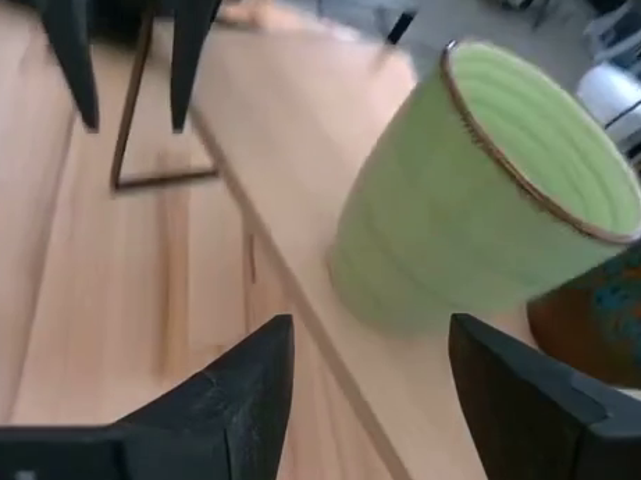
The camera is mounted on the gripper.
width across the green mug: 80 millimetres
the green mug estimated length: 121 millimetres
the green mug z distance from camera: 131 millimetres
